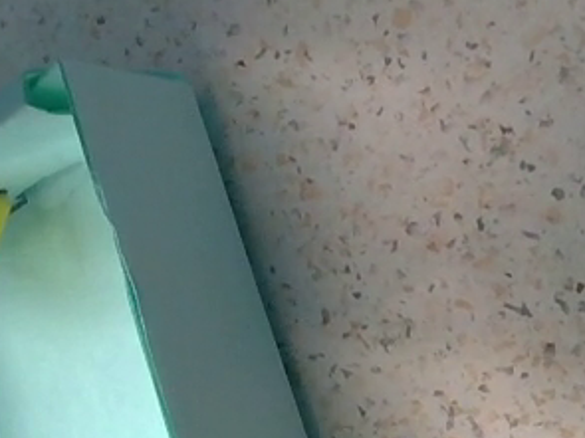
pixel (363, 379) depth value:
159 mm
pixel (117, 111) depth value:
152 mm
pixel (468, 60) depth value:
148 mm
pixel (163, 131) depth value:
162 mm
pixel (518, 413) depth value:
140 mm
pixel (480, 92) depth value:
147 mm
